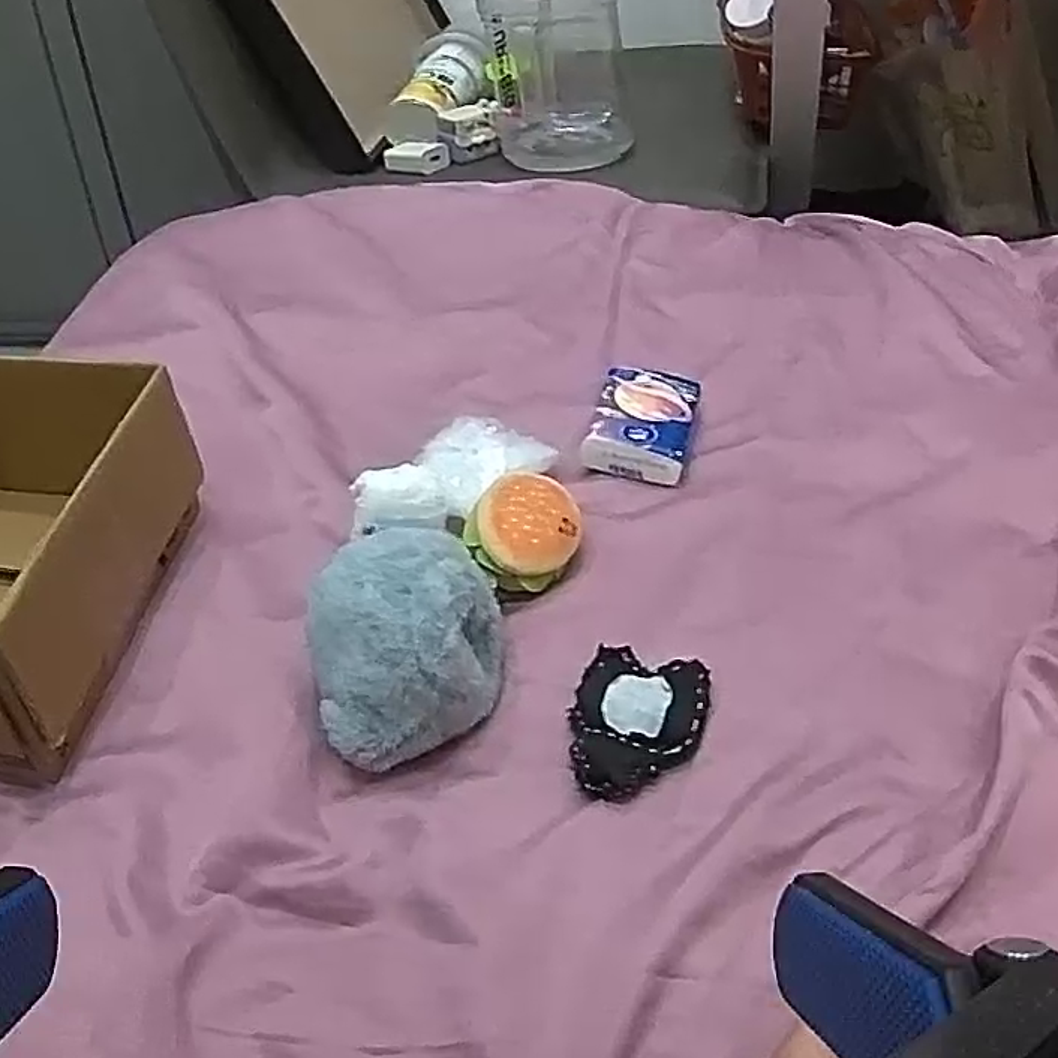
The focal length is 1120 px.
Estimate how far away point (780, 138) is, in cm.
84.3
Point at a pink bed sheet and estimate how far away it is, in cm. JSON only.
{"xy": [832, 595], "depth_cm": 46.5}
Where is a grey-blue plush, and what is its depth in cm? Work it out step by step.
Pixel: (405, 655)
Opposite edges: (386, 529), (424, 756)
Apparent size = sqrt((424 - 386)^2 + (756 - 529)^2) = 230 px
Actual size: about 9.0 cm
Depth = focal length * actual size / apparent size = 1120 * 9.0 / 230 = 43.8 cm
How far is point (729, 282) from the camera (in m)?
0.651
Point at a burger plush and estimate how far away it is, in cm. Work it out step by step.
Pixel: (528, 531)
Opposite edges: (492, 482), (559, 581)
Apparent size = sqrt((559 - 492)^2 + (581 - 482)^2) = 120 px
Actual size: about 5.4 cm
Depth = focal length * actual size / apparent size = 1120 * 5.4 / 120 = 50.4 cm
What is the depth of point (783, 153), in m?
0.863
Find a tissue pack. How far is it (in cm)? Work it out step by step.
Pixel: (645, 426)
Opposite edges: (593, 416), (695, 435)
Apparent size = sqrt((695 - 593)^2 + (435 - 416)^2) = 104 px
Actual size: about 5.2 cm
Depth = focal length * actual size / apparent size = 1120 * 5.2 / 104 = 56.0 cm
